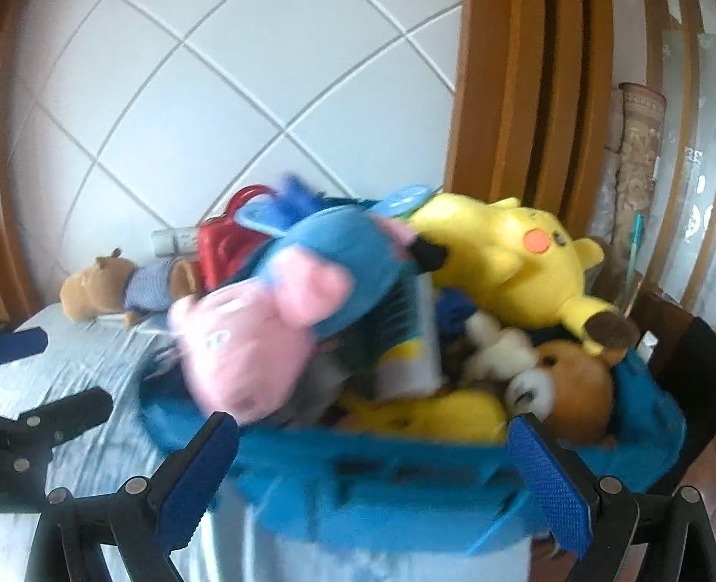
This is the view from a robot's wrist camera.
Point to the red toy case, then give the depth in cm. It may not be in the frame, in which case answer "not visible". (221, 254), 68 centimetres
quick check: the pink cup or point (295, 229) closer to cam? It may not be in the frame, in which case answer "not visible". not visible
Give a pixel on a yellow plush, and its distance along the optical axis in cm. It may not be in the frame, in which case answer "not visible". (514, 259), 26 centimetres
